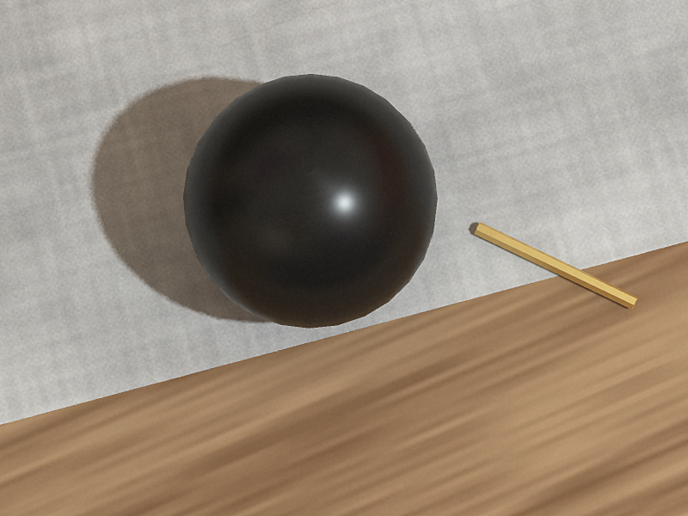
Looking at this photo, what's the depth of the spot at (303, 37)? Use inches.
Answer:
About 24.3 inches.
The spot at (303, 37) and the ball seen at (310, 201): distance? Use inches.
Answer:
About 3.7 inches.
Work out how far the ball seen at (310, 201) is from the camera's viewpoint. Use inches.
Answer:
About 21.1 inches.
Need depth of the spot at (344, 243) from the camera. Use inches.
Answer:
About 21.3 inches.
